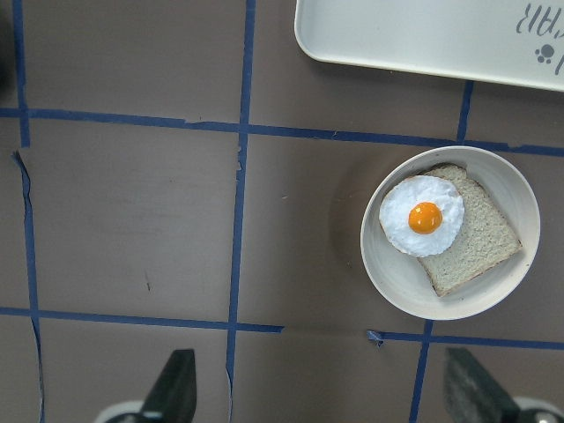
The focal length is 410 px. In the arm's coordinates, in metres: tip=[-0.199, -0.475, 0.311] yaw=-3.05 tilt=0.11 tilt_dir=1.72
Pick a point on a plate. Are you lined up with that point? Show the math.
Plate: at (397, 273)
Spot straight below the gripper: (293, 204)
Offset right in the picture: about 0.122 m
Offset up in the picture: about -0.083 m
Picture right, in the arm's axes = (cos(yaw), sin(yaw)) = (cos(-3.05), sin(-3.05)) = (-0.996, -0.091)
Picture up, in the arm's axes = (-sin(yaw), cos(yaw)) = (0.091, -0.996)
Move = offset right * picture right + offset up * picture up = 0.122 * (-0.996, -0.091) + (-0.083) * (0.091, -0.996) = (-0.129, 0.072) m
Target = tip + move = (-0.199, -0.475) + (-0.129, 0.072) = (-0.328, -0.403) m
Length of the move = sqrt((-0.129)^2 + 0.072^2) = 0.148 m
Lined up (within 0.02 m)? 0.148 >= 0.02, so no
